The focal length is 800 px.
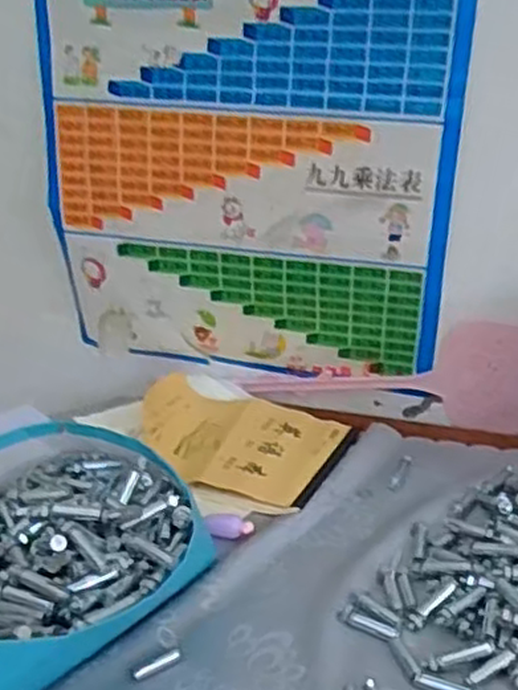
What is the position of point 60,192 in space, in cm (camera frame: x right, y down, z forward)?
(-23.1, -17.2, 98.2)

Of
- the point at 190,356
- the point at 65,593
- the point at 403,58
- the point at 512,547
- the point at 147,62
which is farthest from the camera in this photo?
the point at 190,356

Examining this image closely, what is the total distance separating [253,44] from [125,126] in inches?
6.69

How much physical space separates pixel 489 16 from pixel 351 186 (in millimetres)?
193

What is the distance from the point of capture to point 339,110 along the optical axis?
84.6 centimetres

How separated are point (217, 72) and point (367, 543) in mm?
506

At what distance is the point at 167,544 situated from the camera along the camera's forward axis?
0.633m

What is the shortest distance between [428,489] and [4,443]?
16.71 inches

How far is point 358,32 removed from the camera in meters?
0.820

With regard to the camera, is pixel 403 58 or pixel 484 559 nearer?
pixel 484 559

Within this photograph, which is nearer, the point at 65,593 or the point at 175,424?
the point at 65,593

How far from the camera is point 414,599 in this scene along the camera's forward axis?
64.3cm

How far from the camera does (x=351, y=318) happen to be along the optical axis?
3.056 feet

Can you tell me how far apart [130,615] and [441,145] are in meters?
0.533

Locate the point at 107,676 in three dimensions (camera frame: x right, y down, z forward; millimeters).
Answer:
(-115, 251, 581)

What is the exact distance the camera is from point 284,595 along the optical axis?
665 mm

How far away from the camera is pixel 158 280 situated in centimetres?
98.7

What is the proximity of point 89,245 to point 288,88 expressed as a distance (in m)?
0.304

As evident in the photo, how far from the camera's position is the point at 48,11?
0.932 meters

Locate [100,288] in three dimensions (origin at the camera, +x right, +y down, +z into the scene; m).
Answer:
(-0.196, -0.066, 1.020)

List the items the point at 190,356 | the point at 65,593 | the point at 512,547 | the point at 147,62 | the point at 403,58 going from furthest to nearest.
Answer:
the point at 190,356 → the point at 147,62 → the point at 403,58 → the point at 512,547 → the point at 65,593

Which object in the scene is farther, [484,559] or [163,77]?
[163,77]

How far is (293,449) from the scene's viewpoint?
34.37 inches
